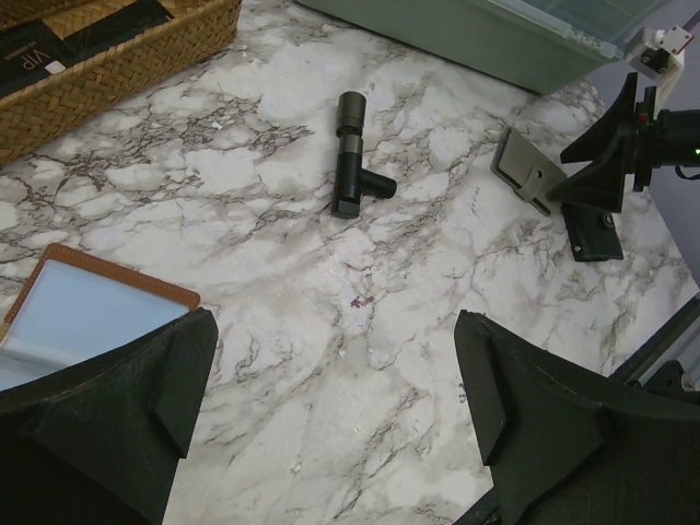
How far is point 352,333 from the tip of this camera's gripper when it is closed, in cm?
22.9

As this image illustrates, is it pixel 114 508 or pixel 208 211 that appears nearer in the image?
pixel 114 508

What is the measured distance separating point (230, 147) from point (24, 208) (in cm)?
15.7

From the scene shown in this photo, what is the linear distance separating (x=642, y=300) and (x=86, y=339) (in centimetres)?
66.2

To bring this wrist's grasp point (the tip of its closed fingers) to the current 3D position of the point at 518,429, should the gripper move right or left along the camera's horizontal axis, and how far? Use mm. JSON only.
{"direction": "right", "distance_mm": 45}

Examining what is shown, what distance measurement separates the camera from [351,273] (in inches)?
15.39

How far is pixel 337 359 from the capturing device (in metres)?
0.362

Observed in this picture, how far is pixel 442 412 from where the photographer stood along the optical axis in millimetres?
395

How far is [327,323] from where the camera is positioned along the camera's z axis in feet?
1.202

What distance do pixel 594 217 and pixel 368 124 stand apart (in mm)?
328

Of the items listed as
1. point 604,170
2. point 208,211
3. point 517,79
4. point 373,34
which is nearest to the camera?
point 208,211

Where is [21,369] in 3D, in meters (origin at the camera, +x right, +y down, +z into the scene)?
(-0.201, 0.061, 0.256)

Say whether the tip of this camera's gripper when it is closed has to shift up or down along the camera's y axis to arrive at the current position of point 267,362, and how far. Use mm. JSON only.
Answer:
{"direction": "down", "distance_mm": 55}

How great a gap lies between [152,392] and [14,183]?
272 millimetres

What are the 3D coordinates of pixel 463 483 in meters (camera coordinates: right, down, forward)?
(0.099, 0.195, 0.384)

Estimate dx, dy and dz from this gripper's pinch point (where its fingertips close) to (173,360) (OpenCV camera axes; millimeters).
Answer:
(-43, 7, -31)

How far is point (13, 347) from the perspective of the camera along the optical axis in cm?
25.8

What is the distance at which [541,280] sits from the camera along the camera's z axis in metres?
0.509

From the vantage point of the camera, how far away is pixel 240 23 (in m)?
0.411

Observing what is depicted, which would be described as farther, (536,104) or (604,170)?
(536,104)

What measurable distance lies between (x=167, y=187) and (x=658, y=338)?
0.645 meters

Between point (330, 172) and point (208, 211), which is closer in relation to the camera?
point (208, 211)

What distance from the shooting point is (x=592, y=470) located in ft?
0.225

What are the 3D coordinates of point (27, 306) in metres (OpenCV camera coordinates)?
(-0.204, 0.024, 0.266)

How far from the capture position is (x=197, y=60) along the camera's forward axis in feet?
1.208

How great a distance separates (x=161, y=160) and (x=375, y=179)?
18.6cm

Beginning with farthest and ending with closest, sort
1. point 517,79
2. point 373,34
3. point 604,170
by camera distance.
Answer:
1. point 517,79
2. point 373,34
3. point 604,170
